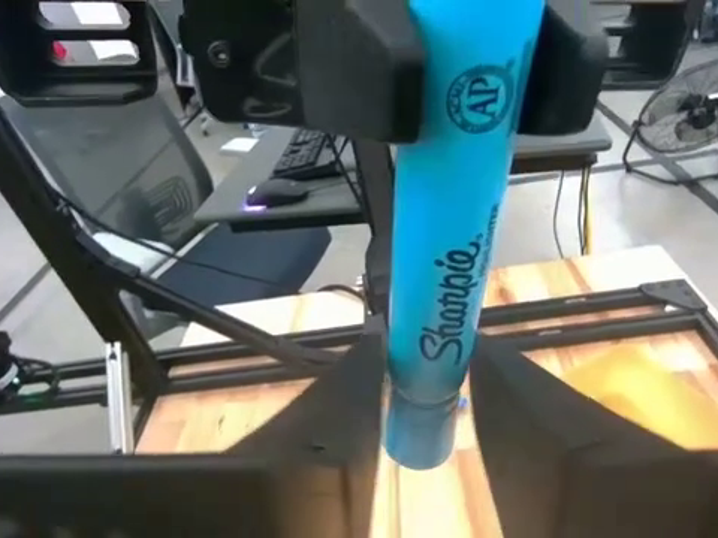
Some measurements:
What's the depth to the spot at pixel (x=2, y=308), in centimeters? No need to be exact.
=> 269 cm
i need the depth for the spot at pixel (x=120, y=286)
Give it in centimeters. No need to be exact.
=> 57 cm
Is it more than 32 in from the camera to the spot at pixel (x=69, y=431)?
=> yes
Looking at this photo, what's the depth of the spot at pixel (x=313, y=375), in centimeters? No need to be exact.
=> 66 cm
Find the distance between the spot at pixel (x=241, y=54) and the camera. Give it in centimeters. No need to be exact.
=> 11 cm
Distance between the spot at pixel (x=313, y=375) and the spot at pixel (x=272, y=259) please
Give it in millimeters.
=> 855 mm
